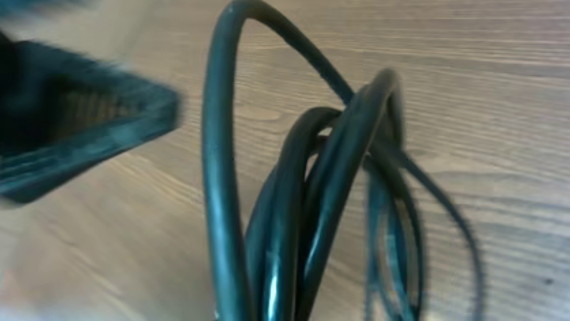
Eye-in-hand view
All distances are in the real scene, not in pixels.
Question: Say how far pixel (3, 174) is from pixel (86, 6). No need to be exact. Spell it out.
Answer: seventy-three centimetres

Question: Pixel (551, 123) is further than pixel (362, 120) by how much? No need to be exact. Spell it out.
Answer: twenty-three centimetres

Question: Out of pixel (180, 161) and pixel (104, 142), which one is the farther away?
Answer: pixel (180, 161)

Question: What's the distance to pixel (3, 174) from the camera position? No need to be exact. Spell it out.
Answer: sixteen centimetres

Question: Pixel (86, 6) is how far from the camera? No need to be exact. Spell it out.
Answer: seventy-nine centimetres

